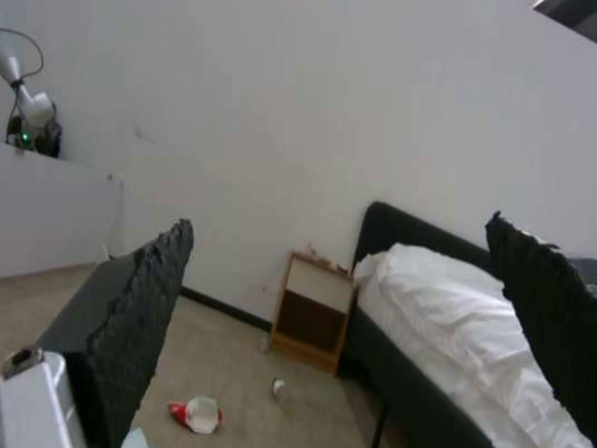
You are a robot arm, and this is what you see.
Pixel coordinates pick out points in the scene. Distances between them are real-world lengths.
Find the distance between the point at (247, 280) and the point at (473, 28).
1.91 m

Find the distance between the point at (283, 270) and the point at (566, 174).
1.99 m

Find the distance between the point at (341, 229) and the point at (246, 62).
0.98 m

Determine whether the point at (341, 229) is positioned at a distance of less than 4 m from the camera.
Yes

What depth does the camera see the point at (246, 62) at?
2.28 m

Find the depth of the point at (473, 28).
2.33 m

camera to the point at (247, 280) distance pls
2.29 m

